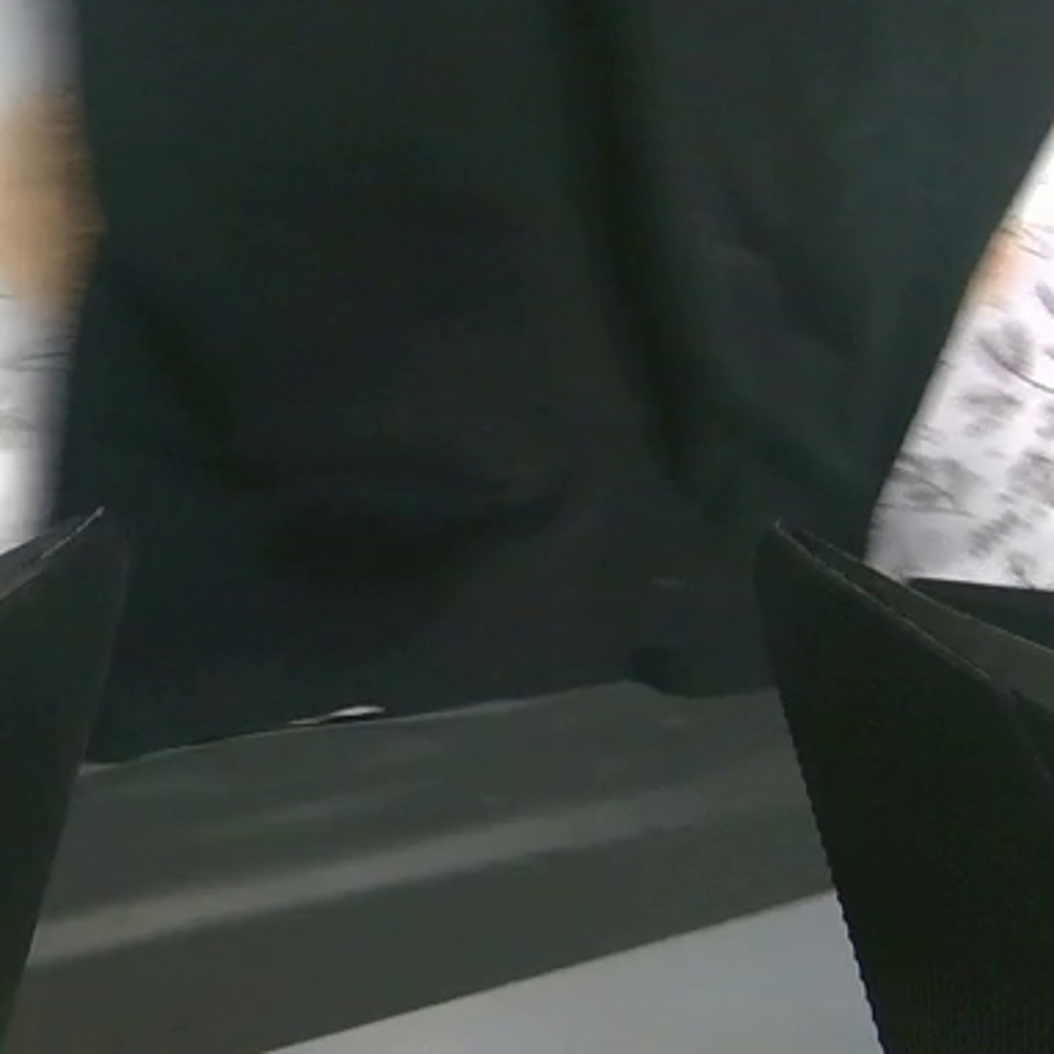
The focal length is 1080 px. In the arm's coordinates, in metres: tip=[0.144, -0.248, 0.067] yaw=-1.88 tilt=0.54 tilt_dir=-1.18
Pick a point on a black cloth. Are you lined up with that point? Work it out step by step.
Black cloth: pixel (568, 108)
Going straight down, the gripper lands at: (309, 377)
Offset right in the picture ≈ 0.047 m
Offset up in the picture ≈ 0.043 m
Picture right, in the arm's axes = (cos(yaw), sin(yaw)) = (cos(-1.88), sin(-1.88)) = (-0.304, -0.953)
Picture up, in the arm's axes = (-sin(yaw), cos(yaw)) = (0.953, -0.304)
Move = offset right × picture right + offset up × picture up = 0.047 × (-0.304, -0.953) + 0.043 × (0.953, -0.304) = (0.027, -0.058) m
New position = tip + move = (0.144, -0.248) + (0.027, -0.058) = (0.171, -0.306) m
Distance to move = √(0.027² + (-0.058)²) = 0.064 m
Lined up (within 0.02 m)? 0.064 ≥ 0.02, so no
